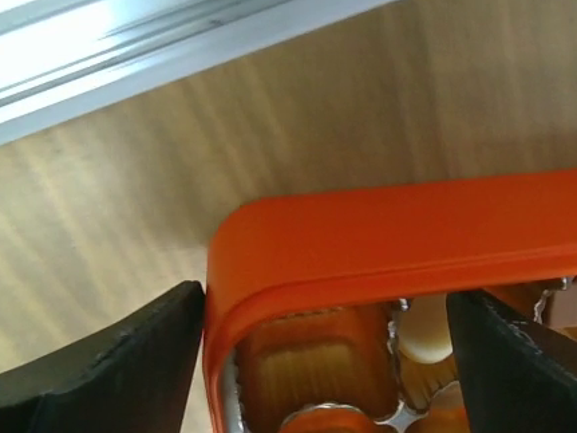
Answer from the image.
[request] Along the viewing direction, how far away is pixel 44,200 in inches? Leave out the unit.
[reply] 6.1
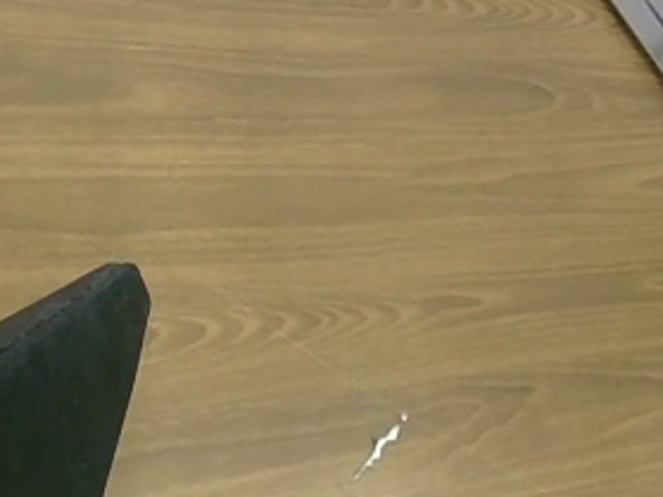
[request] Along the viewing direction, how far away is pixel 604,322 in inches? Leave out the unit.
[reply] 24.2
